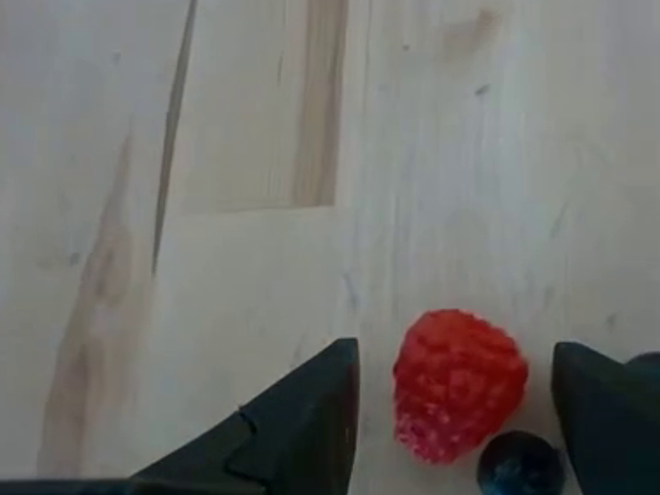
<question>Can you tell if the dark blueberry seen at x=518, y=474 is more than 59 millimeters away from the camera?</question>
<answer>Yes</answer>
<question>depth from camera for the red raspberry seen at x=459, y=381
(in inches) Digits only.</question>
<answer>3.7</answer>
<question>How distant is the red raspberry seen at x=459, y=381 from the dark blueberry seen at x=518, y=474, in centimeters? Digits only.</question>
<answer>2.0</answer>
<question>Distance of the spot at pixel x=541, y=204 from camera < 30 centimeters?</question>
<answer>Yes</answer>
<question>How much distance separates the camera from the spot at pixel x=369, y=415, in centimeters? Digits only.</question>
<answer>11.4</answer>
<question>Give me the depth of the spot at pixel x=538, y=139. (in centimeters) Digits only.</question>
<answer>12.1</answer>
